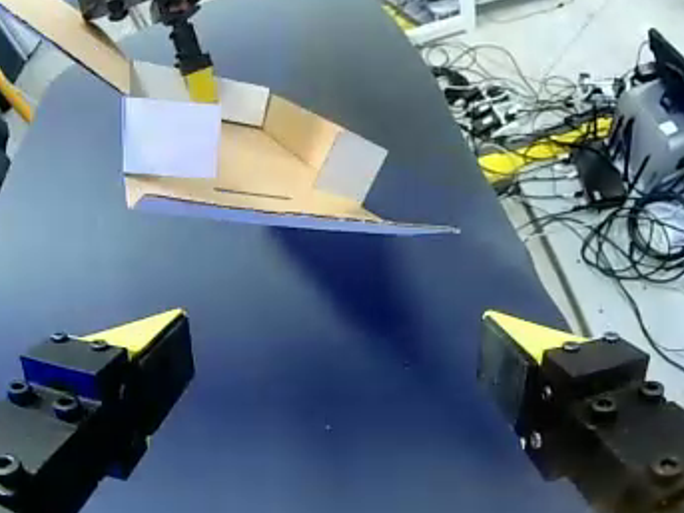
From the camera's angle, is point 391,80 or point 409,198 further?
point 391,80

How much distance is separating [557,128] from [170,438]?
135.1 cm

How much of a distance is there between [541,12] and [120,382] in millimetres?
2069

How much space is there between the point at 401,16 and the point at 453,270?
5.550ft

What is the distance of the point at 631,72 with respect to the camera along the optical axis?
4.192 feet

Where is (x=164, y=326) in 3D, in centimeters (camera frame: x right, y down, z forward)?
(-4.6, 2.0, 10.3)

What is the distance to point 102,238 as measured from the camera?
421mm

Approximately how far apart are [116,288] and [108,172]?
0.587 ft

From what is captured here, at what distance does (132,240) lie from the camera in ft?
1.34

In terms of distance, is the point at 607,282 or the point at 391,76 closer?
the point at 391,76

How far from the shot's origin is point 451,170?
363mm

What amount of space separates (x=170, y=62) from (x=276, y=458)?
1.878 ft

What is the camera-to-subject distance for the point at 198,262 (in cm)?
37.8

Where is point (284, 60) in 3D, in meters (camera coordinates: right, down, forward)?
(-0.075, -0.249, 0.496)

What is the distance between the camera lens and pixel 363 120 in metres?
0.41

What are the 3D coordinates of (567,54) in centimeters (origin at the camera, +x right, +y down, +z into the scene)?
(92.9, -76.8, 138.7)

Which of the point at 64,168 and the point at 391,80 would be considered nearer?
the point at 391,80

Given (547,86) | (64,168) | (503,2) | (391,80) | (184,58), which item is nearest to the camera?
(184,58)

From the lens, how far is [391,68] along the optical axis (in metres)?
0.45

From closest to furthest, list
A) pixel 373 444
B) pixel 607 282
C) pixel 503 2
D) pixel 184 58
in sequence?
pixel 373 444 → pixel 184 58 → pixel 607 282 → pixel 503 2

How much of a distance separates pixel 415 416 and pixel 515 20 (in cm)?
184.1

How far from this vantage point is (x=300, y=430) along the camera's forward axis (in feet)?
0.95

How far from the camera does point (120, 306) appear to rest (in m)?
0.37
